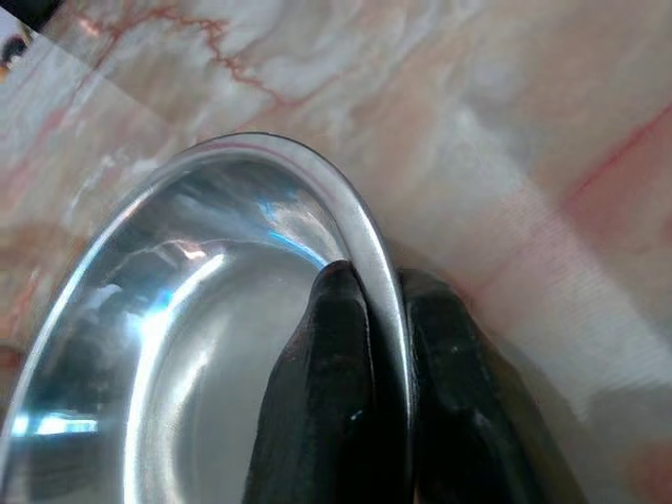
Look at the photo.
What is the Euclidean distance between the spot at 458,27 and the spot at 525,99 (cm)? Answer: Roughly 4.8 cm in a straight line.
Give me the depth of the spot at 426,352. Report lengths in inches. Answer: Maybe 2.5 in.
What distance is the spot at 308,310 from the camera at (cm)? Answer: Somewhere near 7.7 cm.
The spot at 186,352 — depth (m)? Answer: The spot at 186,352 sits about 0.171 m away.
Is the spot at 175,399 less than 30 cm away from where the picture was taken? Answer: yes
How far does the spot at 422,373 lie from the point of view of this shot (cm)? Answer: Roughly 6.3 cm from the viewpoint.
